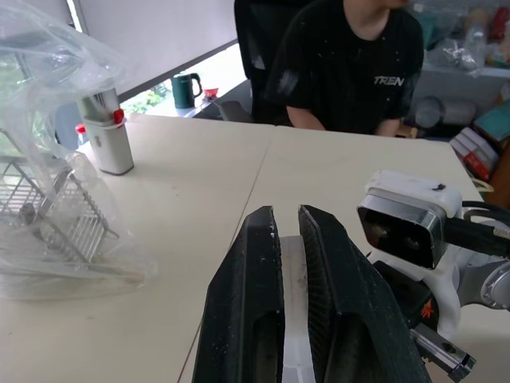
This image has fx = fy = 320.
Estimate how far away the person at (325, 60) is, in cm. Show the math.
Actual size ~ 41.4 cm
Edge pixels: (275, 56), (420, 70)
Apparent size = sqrt((420 - 275)**2 + (70 - 56)**2) = 146 px
Distance = focal length * actual size / apparent size = 320 * 41.4 / 146 = 90.7 cm
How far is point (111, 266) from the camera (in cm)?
38.3
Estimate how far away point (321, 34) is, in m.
0.846
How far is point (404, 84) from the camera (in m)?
0.891
